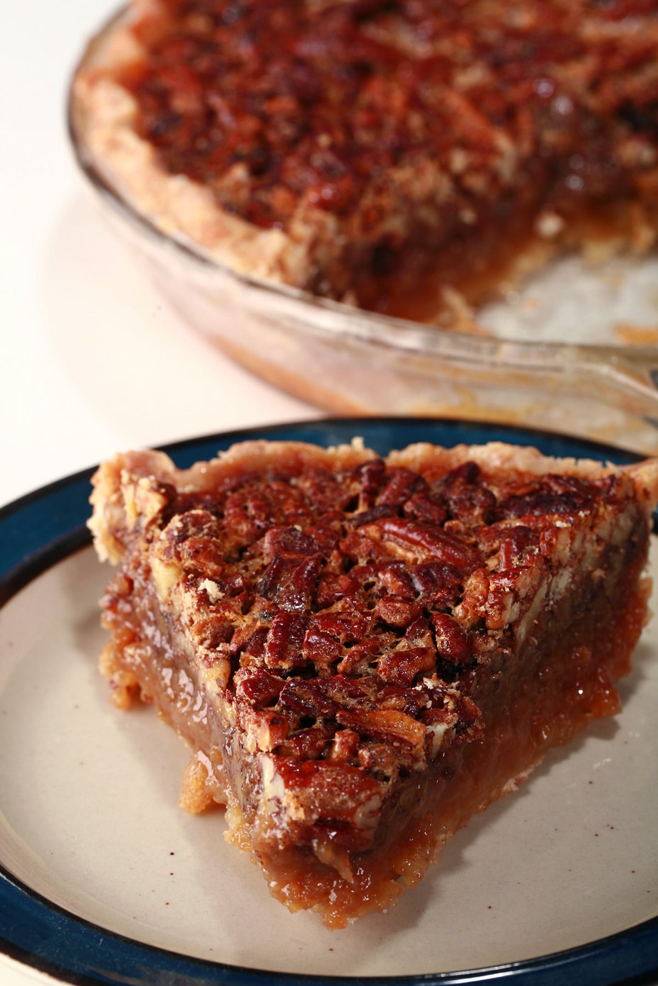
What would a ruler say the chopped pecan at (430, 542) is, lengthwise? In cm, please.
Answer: That's around 2.2 cm.
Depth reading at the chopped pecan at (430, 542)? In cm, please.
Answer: That's 32.9 cm.
